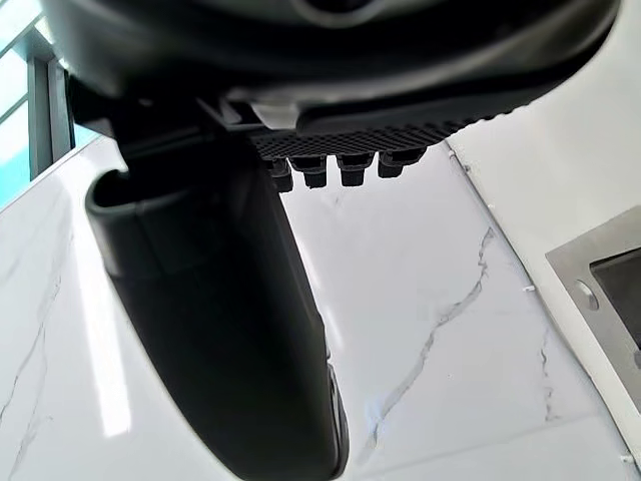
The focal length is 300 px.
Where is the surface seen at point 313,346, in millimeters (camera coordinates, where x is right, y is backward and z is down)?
(-3, -66, 22)

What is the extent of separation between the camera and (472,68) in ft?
0.15

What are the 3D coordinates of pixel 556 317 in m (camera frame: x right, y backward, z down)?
(0.273, -0.360, 0.086)

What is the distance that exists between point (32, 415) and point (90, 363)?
0.669 feet

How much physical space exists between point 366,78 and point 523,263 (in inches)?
16.58

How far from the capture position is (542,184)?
269 mm

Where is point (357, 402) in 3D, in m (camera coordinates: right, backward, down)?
(0.042, -0.419, 0.217)

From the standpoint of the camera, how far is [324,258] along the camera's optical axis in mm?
478

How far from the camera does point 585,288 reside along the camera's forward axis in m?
0.26

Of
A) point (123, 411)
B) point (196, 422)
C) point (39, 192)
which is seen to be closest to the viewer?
point (196, 422)

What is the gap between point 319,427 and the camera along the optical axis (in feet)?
0.23

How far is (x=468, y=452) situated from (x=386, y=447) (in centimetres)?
9.9

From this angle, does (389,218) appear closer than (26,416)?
Yes

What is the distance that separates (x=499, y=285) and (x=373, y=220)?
0.620 ft

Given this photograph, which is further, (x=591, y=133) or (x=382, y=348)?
(x=382, y=348)

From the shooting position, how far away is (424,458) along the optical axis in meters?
0.38

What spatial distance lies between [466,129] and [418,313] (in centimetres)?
24.4

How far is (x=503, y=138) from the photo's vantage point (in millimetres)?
298

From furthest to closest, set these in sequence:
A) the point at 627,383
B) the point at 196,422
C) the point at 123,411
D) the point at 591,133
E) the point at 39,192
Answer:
the point at 39,192
the point at 123,411
the point at 627,383
the point at 591,133
the point at 196,422

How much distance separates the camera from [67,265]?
2.186 feet

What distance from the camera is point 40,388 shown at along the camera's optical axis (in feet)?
2.04

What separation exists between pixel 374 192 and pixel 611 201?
0.30 m

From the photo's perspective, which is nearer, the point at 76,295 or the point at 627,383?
the point at 627,383
